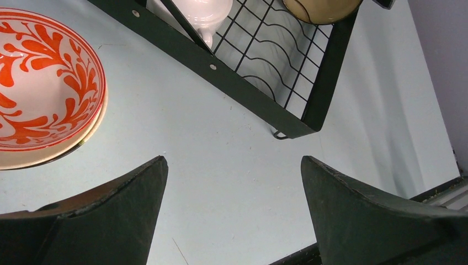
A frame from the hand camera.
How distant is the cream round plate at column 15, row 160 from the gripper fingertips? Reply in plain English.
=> About 20.1 centimeters.
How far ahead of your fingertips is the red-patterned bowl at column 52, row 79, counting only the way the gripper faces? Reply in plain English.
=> Approximately 10.4 centimeters.
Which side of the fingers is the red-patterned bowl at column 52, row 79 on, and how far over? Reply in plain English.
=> Should be 17.5 centimeters to the left.
